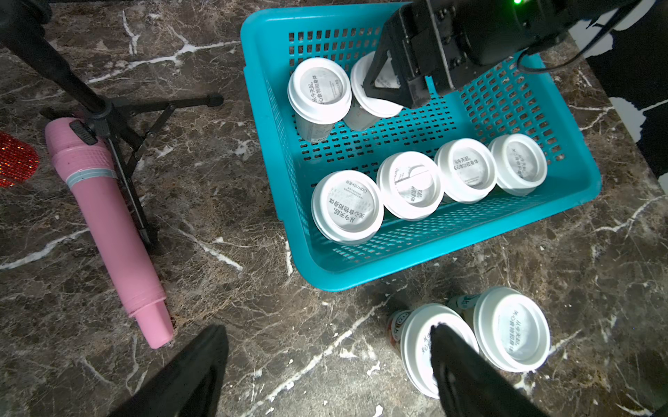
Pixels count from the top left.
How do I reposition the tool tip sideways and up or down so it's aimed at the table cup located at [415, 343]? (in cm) 7.6cm right and 10.7cm down, then it's aligned.
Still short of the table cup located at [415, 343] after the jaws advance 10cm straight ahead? Nope
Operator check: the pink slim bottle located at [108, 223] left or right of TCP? Left for the pink slim bottle located at [108, 223].
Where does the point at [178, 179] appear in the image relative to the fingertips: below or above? In the image, the point at [178, 179] is above the fingertips.
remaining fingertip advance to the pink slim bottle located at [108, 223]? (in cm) The pink slim bottle located at [108, 223]: 13.0cm.
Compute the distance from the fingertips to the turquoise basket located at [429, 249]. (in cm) It's 13.6cm.
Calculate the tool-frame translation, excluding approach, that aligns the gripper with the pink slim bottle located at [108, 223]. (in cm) Move 21.1cm left and 3.1cm down.
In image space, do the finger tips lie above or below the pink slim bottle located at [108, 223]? The finger tips appear below the pink slim bottle located at [108, 223] in the picture.
